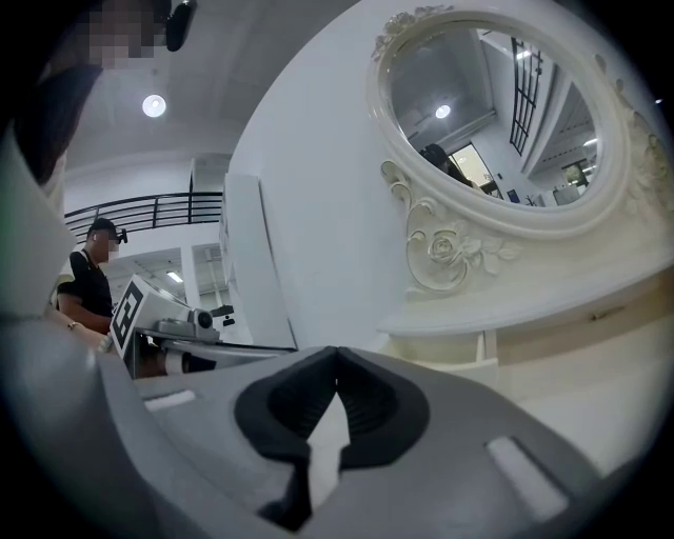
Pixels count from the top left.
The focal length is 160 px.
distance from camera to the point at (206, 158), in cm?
275.2cm.
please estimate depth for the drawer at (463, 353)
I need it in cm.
16.9cm.
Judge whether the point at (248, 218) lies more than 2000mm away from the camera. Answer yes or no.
No.
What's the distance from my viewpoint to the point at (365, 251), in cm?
46.0cm.
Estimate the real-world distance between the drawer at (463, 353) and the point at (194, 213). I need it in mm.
4065mm.
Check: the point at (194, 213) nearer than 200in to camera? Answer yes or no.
Yes.
